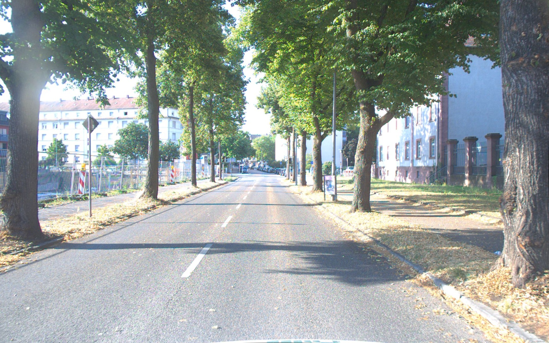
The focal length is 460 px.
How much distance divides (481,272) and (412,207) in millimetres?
13127

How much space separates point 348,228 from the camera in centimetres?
1266

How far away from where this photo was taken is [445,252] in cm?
804

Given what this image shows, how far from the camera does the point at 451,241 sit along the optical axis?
9289mm

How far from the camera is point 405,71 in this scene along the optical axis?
13.7 m

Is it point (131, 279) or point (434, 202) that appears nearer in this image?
point (131, 279)

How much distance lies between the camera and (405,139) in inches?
2007

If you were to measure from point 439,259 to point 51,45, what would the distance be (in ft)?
30.7

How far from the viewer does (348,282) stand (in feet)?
21.4

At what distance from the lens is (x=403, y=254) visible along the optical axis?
8179 millimetres

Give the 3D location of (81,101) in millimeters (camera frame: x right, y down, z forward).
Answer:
(-9656, -3138, 22532)

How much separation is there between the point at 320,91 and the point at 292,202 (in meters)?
8.62

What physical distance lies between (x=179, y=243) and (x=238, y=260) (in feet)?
7.91

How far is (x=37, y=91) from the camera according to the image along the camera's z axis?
9561 mm

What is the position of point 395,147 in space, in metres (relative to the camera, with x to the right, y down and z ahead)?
(13.79, -2.36, 54.75)

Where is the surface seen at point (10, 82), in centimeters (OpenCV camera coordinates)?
(-505, -154, 869)

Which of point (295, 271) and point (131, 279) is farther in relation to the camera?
point (295, 271)

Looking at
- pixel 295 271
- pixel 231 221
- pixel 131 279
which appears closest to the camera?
pixel 131 279

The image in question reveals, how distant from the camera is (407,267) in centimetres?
735

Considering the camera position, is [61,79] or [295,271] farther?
[61,79]

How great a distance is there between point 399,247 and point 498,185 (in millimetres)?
24985

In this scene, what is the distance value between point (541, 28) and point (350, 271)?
160 inches

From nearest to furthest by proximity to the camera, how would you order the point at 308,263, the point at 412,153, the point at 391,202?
the point at 308,263 < the point at 391,202 < the point at 412,153
